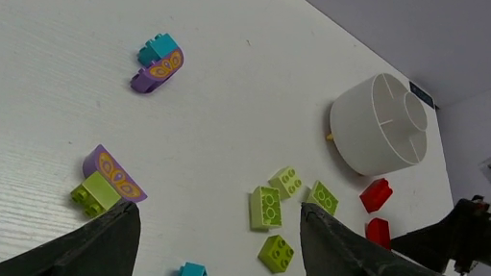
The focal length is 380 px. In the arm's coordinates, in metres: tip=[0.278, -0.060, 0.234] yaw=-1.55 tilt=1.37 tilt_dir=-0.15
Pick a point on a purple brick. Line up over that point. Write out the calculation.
Purple brick: pixel (99, 160)
Going straight down, the gripper lands at: (57, 274)
Error right in the picture ≈ 0.008 m
Error up in the picture ≈ 0.094 m
Picture right, in the arm's axes = (cos(yaw), sin(yaw)) = (cos(-1.55), sin(-1.55)) = (0.021, -1.000)
Picture up, in the arm's axes = (-sin(yaw), cos(yaw)) = (1.000, 0.021)
Move = error right × picture right + error up × picture up = 0.008 × (0.021, -1.000) + 0.094 × (1.000, 0.021) = (0.094, -0.006) m
Target = tip + move = (0.278, -0.060) + (0.094, -0.006) = (0.372, -0.066) m
Length of the move = √(0.094² + (-0.006)²) = 0.094 m
Already lined up (within 0.02 m)? 0.094 ≥ 0.02, so no
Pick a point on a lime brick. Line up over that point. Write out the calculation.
Lime brick: pixel (276, 253)
Going straight down, the gripper lands at: (57, 274)
Error right in the picture ≈ 0.227 m
Error up in the picture ≈ 0.044 m
Picture right, in the arm's axes = (cos(yaw), sin(yaw)) = (cos(-1.55), sin(-1.55)) = (0.021, -1.000)
Picture up, in the arm's axes = (-sin(yaw), cos(yaw)) = (1.000, 0.021)
Move = error right × picture right + error up × picture up = 0.227 × (0.021, -1.000) + 0.044 × (1.000, 0.021) = (0.049, -0.226) m
Target = tip + move = (0.278, -0.060) + (0.049, -0.226) = (0.327, -0.286) m
Length of the move = √(0.049² + (-0.226)²) = 0.231 m
Already lined up (within 0.02 m)? 0.231 ≥ 0.02, so no
